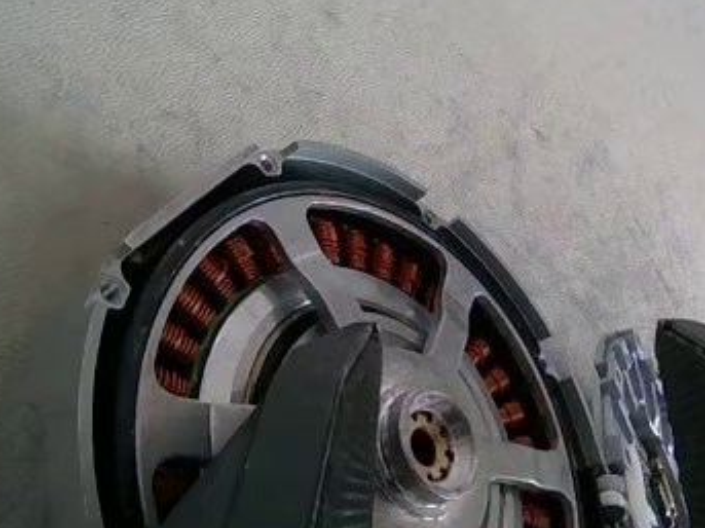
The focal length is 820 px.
**Between the motor housing located at column 391, row 239 and point column 173, row 475, what's closest to the camera?**
point column 173, row 475

**Pick the nearer of point column 171, row 153 and point column 490, row 48.**
Point column 171, row 153, by the look of it.

**So how far away from us is point column 405, row 185 in this picture in inches?**
It's roughly 6.2 in from the lens.

**Is point column 177, row 233 nearer the camera than point column 342, row 163, or is it the reverse?**
point column 177, row 233

**How far back from the lens is point column 25, row 280 in inches?**
Maybe 4.5 in.

